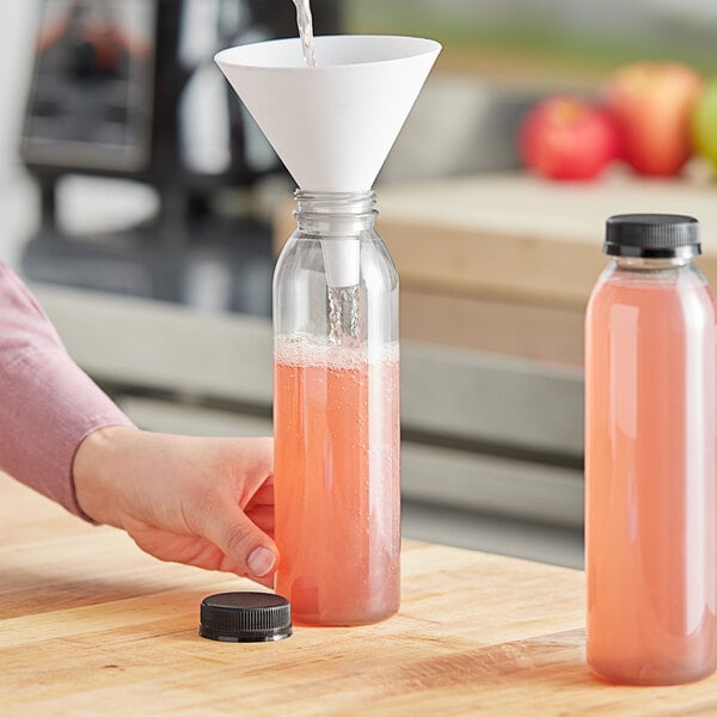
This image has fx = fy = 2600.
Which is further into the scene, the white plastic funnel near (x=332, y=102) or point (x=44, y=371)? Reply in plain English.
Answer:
Point (x=44, y=371), it's more distant.
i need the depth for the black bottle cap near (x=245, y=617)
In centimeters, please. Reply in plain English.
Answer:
Around 108.0 cm.
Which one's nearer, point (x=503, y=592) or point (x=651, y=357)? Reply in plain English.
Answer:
Point (x=651, y=357) is nearer the lens.
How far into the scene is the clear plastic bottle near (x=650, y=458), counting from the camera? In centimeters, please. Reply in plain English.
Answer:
Maybe 100.6 cm.
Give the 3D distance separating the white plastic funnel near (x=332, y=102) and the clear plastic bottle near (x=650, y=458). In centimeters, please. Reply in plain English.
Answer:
19.4 cm or so.
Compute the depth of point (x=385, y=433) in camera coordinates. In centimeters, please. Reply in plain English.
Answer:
Around 109.9 cm.
